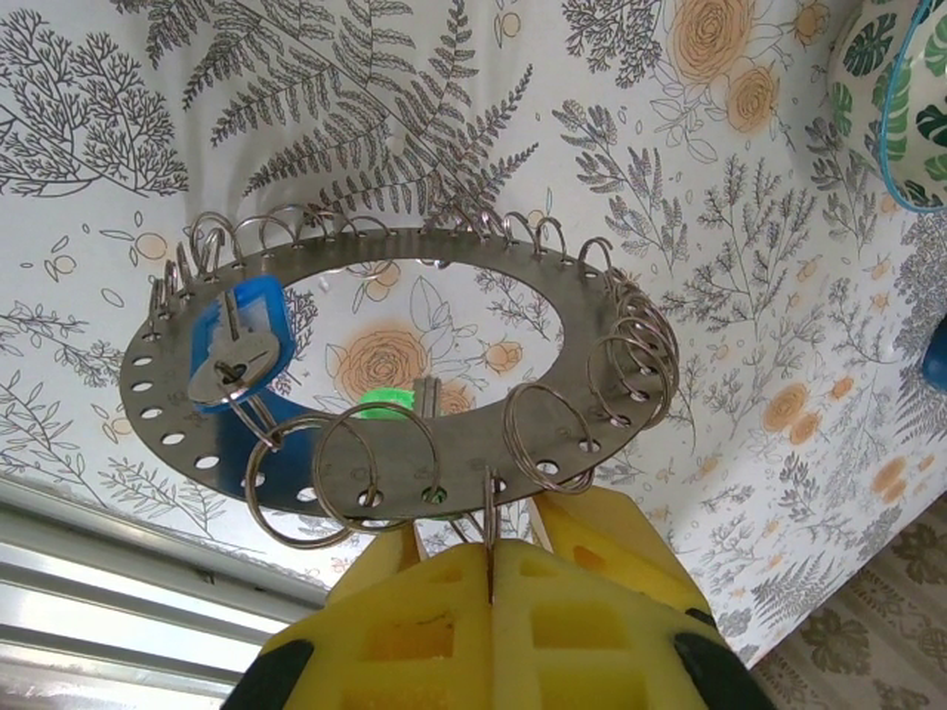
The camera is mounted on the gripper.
The end effector points straight at the green-patterned bowl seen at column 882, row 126 after shifting 15.3 cm right and 5.5 cm up.
The approach-axis offset between the TCP and the green-patterned bowl is 16.7 cm.
